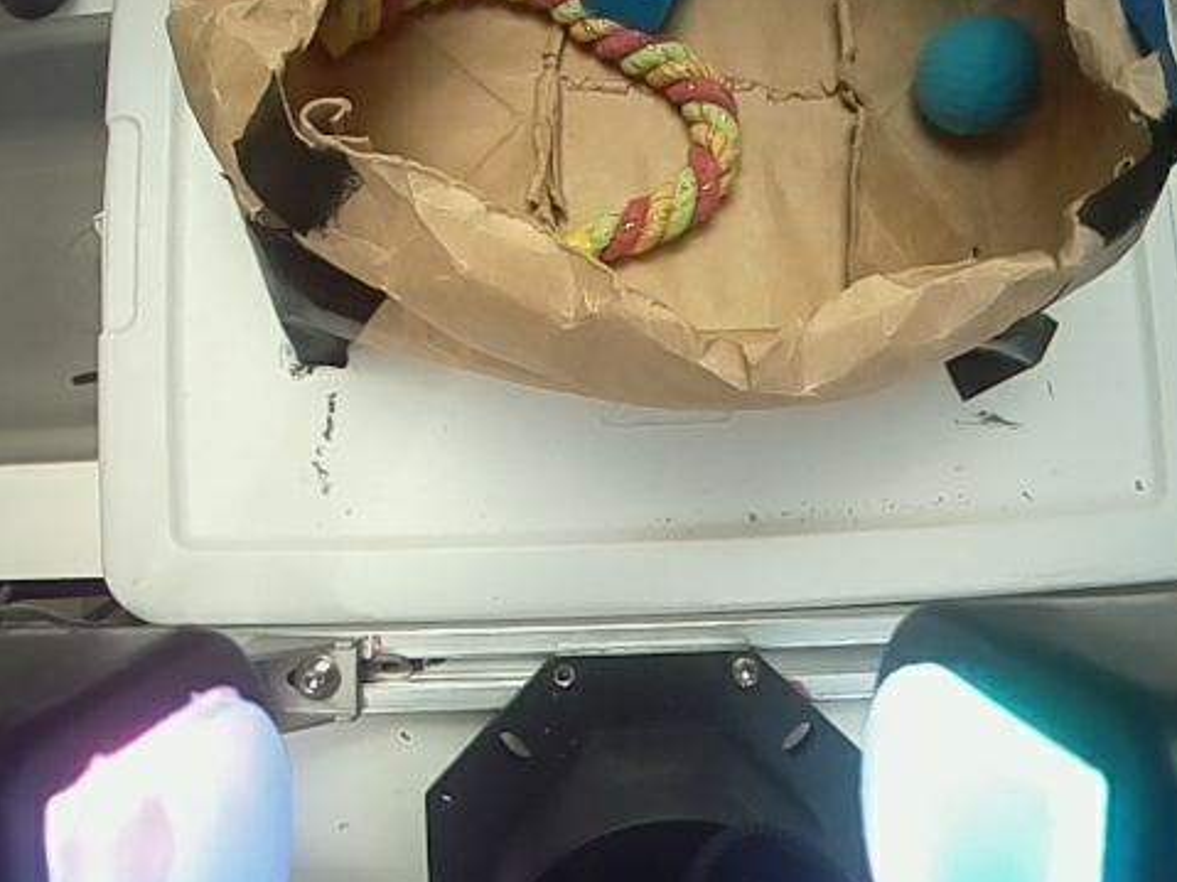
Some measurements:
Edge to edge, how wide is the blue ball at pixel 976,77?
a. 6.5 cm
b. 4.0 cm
b.

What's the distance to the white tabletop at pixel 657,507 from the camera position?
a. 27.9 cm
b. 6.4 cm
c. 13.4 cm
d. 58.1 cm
a.

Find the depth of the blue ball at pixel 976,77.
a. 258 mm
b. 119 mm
a.

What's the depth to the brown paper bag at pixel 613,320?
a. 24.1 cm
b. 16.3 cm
b.

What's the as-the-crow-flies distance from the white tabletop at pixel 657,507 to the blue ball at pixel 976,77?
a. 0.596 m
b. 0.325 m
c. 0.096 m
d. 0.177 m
d.

